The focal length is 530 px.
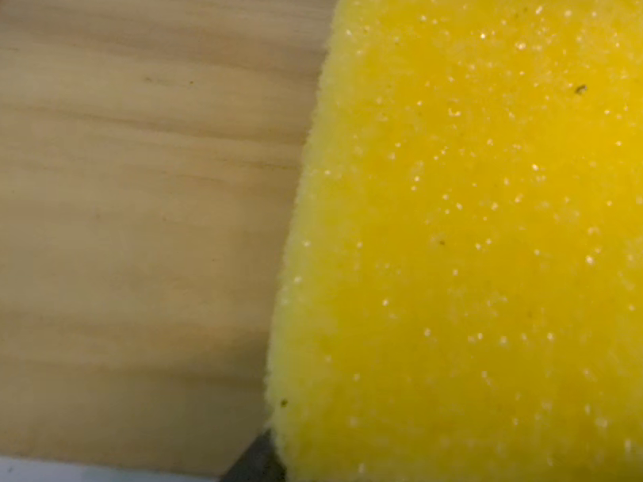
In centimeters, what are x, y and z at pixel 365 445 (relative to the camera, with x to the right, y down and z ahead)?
(0.8, 2.8, 8.7)

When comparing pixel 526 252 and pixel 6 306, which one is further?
pixel 6 306

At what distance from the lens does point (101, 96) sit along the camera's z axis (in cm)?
15.3

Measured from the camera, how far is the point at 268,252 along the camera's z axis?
5.14 inches

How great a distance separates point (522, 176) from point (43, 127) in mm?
120

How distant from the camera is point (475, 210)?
0.287 feet

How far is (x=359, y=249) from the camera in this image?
0.300 feet

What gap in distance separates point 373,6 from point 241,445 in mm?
83

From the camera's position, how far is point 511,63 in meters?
0.091

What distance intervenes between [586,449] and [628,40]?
6.6 cm

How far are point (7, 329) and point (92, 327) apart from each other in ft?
0.053

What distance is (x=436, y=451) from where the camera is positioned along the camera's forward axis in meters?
0.084

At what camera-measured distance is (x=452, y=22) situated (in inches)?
3.74

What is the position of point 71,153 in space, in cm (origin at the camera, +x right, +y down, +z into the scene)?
(-5.7, -2.1, 14.8)

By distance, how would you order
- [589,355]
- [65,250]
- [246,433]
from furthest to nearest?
[65,250] → [246,433] → [589,355]

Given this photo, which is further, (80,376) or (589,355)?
(80,376)

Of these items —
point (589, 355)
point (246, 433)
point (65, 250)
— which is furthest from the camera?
point (65, 250)

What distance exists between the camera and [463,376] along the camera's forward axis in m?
0.084

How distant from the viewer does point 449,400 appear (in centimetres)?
8.4

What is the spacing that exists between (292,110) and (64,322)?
0.207 ft

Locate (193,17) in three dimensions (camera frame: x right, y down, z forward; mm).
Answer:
(-35, -60, 159)

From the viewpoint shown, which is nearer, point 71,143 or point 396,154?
point 396,154

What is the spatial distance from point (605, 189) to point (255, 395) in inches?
3.08
